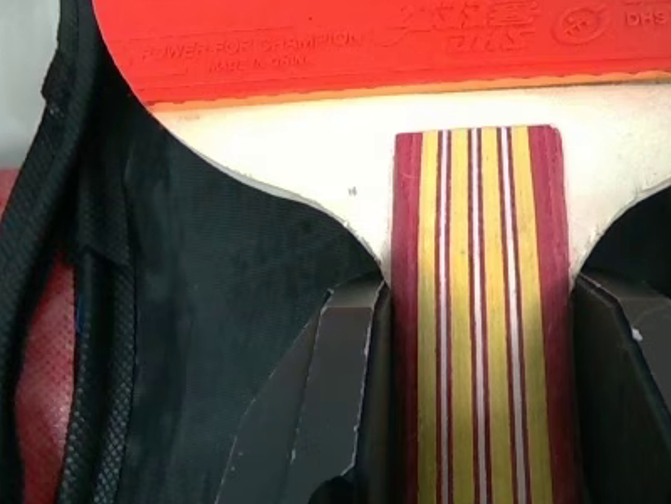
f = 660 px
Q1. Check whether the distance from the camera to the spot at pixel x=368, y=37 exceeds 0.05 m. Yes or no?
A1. Yes.

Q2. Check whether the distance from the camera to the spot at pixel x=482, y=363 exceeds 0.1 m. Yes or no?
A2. No.

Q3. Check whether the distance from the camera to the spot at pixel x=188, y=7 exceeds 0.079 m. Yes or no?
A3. Yes.

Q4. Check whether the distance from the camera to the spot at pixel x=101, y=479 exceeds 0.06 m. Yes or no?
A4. Yes.

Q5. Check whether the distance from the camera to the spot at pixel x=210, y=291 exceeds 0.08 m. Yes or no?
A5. Yes.

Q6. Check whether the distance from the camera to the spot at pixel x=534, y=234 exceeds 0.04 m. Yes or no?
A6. Yes.

